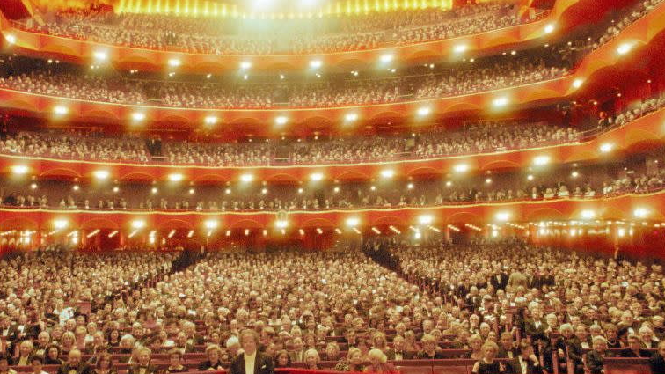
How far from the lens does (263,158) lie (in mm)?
32656

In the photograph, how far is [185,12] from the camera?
138ft

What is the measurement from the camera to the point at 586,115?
30599mm

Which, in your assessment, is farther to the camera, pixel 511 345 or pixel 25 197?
pixel 25 197

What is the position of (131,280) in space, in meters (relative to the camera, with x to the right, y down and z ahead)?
(-7.81, 3.63, 19.88)

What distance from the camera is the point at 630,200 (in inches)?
844

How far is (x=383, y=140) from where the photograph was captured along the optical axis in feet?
115

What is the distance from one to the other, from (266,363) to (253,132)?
30.4m

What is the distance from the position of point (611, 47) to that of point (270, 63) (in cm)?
1863

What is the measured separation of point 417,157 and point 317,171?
5.95m

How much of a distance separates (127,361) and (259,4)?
118 feet

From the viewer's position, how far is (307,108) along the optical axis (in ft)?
107

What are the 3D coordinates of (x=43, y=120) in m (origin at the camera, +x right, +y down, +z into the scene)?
(-17.34, -4.02, 30.41)

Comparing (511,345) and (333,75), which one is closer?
(511,345)

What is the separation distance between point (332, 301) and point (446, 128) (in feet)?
73.5

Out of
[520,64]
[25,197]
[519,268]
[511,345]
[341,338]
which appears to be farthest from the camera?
[520,64]

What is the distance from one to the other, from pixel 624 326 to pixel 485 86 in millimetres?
23465

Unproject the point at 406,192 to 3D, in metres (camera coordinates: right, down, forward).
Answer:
(4.65, 0.35, 33.99)

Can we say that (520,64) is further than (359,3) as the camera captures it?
No

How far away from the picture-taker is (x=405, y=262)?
80.8ft

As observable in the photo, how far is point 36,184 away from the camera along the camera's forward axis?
29.7 m

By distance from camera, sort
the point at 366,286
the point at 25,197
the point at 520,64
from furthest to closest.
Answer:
the point at 520,64
the point at 25,197
the point at 366,286

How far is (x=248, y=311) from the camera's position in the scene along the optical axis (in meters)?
13.4
